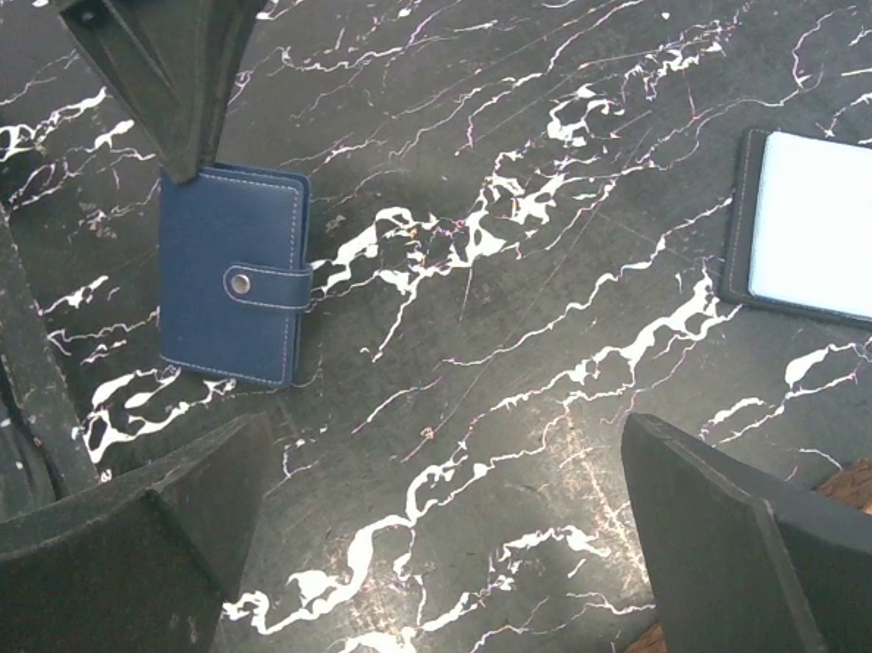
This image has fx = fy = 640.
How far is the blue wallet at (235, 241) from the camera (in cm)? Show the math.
Real span ~ 10.4 cm
Edges: (235, 166), (235, 377)
Span in the image = 377 - 166 = 211 px
Distance from the camera = focal length * real span / span in the image = 640 * 10.4 / 211 = 31.5 cm
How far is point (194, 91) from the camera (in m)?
0.266
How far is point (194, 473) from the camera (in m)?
0.107
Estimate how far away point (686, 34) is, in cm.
37.8
